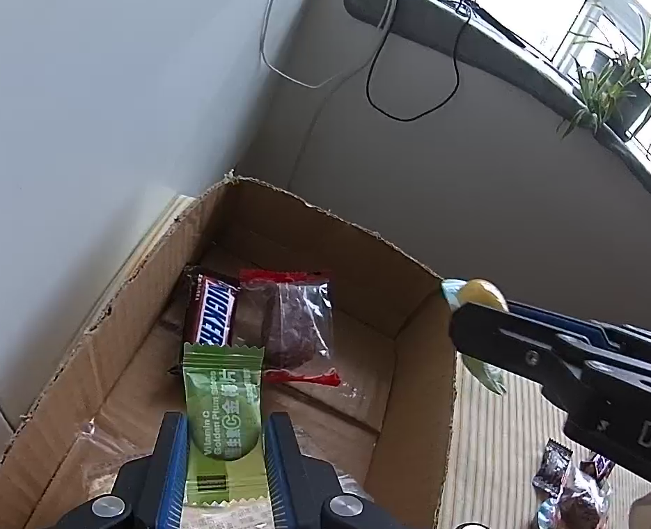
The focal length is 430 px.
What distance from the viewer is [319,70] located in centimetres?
59.9

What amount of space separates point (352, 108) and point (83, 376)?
576 mm

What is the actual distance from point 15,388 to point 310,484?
0.509ft

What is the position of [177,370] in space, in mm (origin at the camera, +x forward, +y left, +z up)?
(206, 76, -55)

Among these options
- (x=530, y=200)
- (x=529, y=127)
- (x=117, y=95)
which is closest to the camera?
(x=117, y=95)

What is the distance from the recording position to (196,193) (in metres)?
0.41

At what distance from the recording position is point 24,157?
108mm

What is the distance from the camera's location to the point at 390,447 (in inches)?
9.02

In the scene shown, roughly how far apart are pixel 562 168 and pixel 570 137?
0.181 feet

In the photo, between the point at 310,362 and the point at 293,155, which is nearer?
the point at 310,362

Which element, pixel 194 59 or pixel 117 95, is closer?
pixel 117 95

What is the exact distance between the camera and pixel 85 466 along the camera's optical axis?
0.524ft

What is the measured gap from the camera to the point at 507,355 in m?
0.13

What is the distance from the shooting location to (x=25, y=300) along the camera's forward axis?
141mm

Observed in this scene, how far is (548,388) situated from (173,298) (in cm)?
20.9

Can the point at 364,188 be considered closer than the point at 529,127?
No

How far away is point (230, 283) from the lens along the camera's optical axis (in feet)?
0.80

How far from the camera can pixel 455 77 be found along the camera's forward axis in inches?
22.63

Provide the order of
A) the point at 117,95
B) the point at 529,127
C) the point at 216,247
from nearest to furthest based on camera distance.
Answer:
1. the point at 117,95
2. the point at 216,247
3. the point at 529,127

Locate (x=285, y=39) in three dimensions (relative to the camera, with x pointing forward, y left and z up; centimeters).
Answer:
(49.0, 3.7, 28.7)

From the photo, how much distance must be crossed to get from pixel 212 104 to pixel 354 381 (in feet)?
0.77

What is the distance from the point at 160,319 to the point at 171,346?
0.061 feet

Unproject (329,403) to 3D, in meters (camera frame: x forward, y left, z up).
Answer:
(0.244, -0.004, -0.082)
